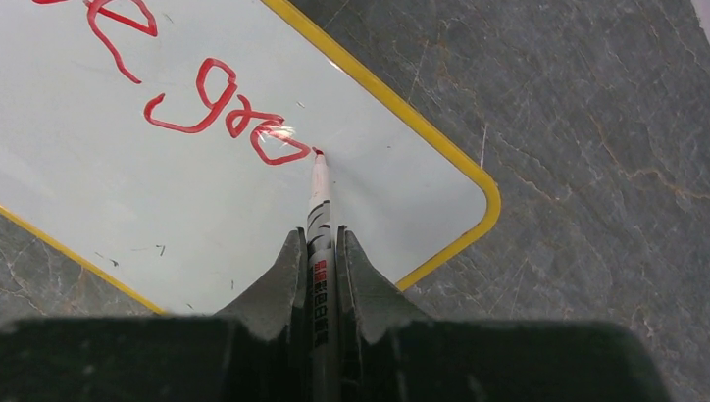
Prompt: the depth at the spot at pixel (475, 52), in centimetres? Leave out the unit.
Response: 37.6

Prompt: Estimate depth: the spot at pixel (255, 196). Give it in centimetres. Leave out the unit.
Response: 20.6

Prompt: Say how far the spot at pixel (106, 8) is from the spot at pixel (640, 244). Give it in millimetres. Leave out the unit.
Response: 491

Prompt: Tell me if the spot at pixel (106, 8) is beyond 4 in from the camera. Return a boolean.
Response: true

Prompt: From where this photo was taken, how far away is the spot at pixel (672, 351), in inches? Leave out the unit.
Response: 17.9

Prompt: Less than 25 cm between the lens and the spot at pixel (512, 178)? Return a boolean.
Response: false

